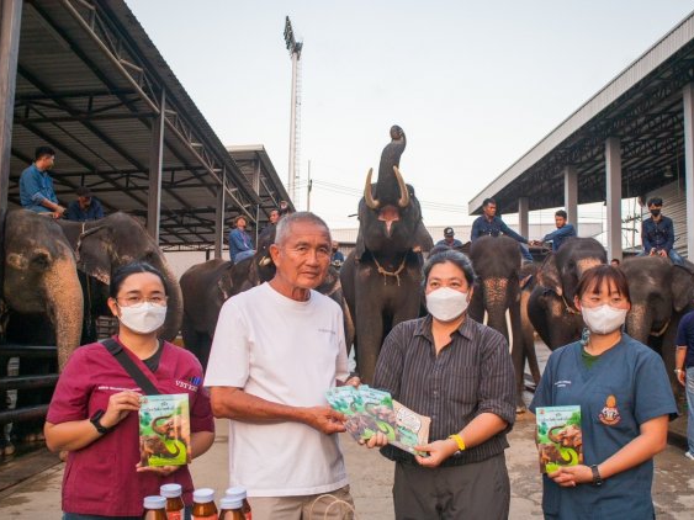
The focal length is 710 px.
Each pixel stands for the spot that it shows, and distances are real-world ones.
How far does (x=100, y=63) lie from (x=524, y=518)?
1069 cm

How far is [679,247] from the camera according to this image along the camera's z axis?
114 ft

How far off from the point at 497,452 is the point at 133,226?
272 inches

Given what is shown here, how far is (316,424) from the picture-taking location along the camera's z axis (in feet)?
8.75

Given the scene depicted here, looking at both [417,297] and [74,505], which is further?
[417,297]

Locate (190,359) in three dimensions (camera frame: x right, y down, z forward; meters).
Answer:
(-0.65, 0.42, 2.97)

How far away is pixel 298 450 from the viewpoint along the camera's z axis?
2728mm

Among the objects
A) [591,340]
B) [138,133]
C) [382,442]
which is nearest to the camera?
[382,442]

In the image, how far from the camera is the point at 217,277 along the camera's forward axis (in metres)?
11.5

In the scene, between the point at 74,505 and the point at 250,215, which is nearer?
the point at 74,505

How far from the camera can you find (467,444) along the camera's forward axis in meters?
2.76

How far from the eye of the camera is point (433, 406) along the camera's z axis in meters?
2.93

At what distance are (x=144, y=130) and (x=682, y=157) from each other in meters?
23.0

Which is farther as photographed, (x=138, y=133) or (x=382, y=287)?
(x=138, y=133)

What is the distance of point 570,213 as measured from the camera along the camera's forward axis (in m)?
28.7

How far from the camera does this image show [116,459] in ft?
8.87

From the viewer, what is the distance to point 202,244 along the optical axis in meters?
33.4

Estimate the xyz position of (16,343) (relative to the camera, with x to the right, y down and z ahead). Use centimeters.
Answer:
(-385, 97, 832)

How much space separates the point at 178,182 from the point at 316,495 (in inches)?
713

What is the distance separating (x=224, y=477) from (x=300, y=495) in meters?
3.58

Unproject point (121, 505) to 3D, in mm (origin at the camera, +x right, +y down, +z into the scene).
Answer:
(-844, 921, 2663)

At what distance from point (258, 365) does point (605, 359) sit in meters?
1.48

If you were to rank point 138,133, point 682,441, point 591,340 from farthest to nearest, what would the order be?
1. point 138,133
2. point 682,441
3. point 591,340
